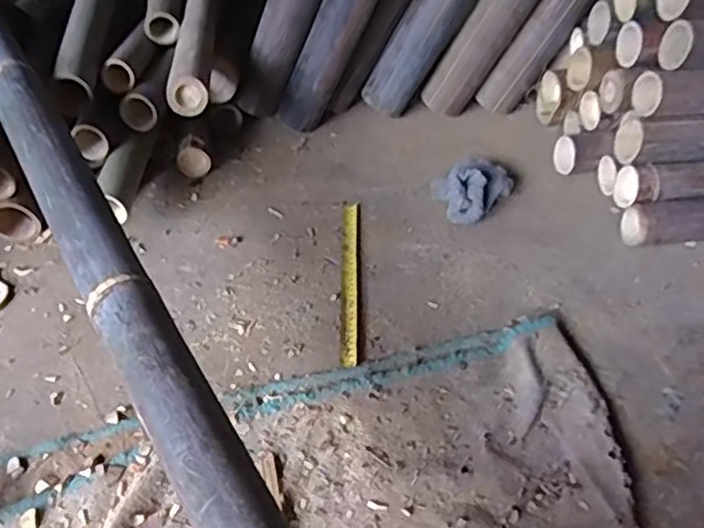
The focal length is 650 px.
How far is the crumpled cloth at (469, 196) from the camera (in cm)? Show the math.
Endpoints: (448, 220), (510, 169)
True size ≈ 11.6 cm
Size in the image = √((510 - 448)² + (220 - 169)²) = 80 px
Distance = focal length · true size / size in the image = 650 · 11.6 / 80 = 94.2 cm
